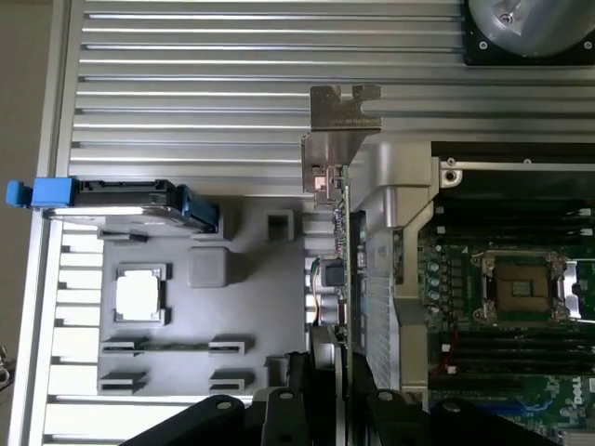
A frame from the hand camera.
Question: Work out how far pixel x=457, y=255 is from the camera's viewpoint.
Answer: 37.9 centimeters

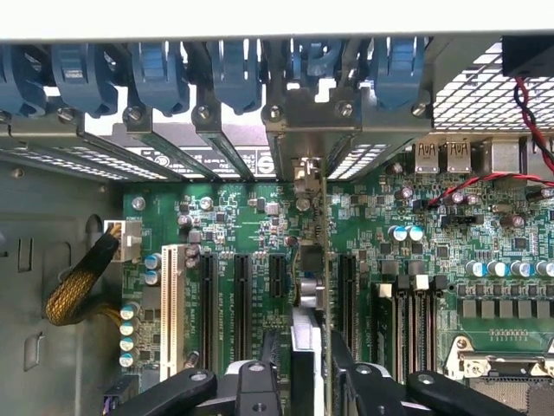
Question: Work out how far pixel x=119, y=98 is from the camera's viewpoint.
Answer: 9.9 centimeters

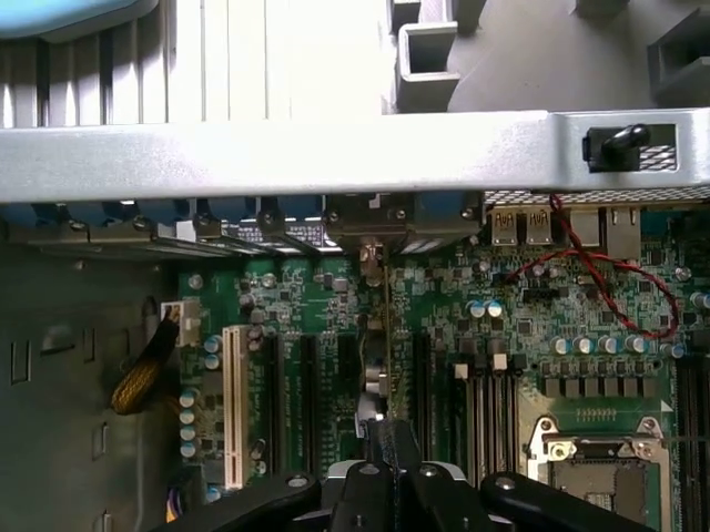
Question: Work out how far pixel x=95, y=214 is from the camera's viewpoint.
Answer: 12.7 centimeters

